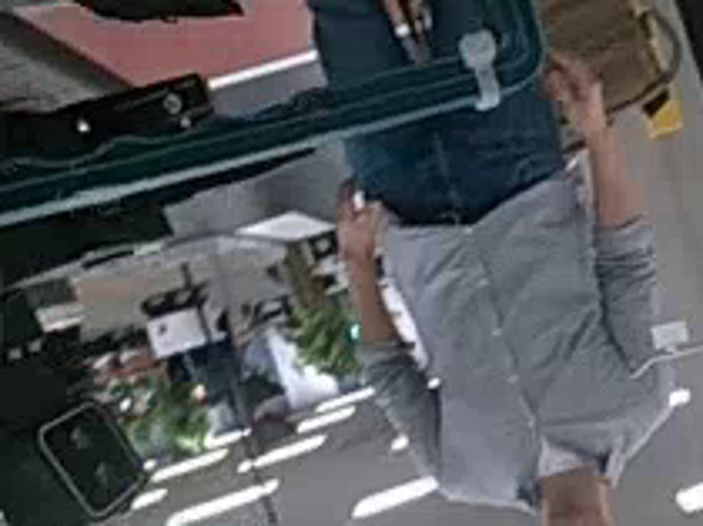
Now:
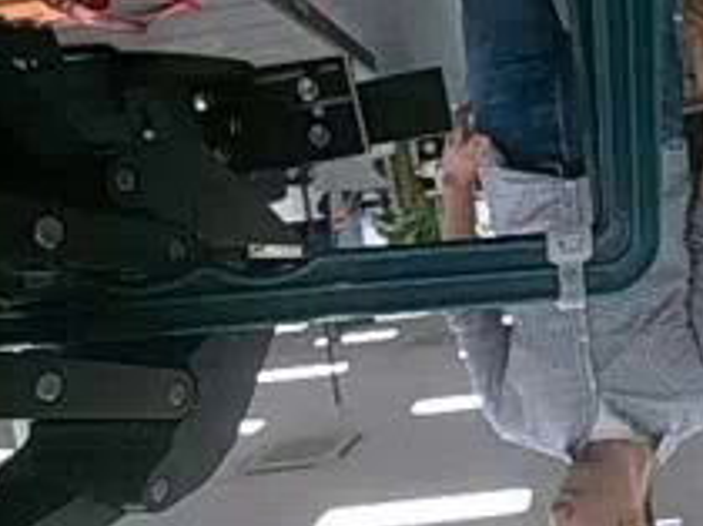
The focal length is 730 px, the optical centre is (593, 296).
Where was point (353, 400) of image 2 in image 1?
[287, 516]
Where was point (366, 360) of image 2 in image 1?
[296, 470]
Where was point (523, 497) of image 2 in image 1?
out of view
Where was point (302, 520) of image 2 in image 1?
out of view
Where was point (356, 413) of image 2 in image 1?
out of view
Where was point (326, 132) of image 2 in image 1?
[194, 138]
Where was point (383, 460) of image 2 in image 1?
out of view
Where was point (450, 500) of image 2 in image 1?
out of view
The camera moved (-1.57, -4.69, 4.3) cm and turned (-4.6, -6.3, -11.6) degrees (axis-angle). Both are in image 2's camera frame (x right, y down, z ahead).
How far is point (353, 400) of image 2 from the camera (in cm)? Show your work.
Same point in image 1: (287, 516)
Lens distortion: small
Corrected for the turn = (287, 516) rotated by (4.6, 6.3, 11.6) degrees = (352, 392)
Shift in y = 392 - 400 = -8 px, too small to triangulate
Estimated depth ≈ 616.7 cm
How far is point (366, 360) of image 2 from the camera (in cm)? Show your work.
Same point in image 1: (296, 470)
Lens distortion: small
Corrected for the turn = (296, 470) rotated by (4.6, 6.3, 11.6) degrees = (367, 352)
Shift in y = 352 - 360 = -8 px, too small to triangulate
Estimated depth ≈ 689.3 cm
